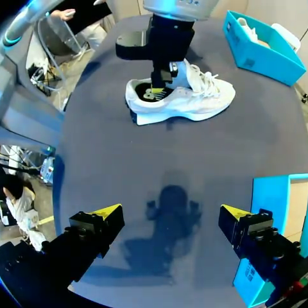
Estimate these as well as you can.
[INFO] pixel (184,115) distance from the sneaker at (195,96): 2.7 inches.
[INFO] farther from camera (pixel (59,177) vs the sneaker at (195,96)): Pixel (59,177).
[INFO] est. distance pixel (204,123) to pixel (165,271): 17.3 inches.
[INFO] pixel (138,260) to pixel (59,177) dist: 14.3 inches.
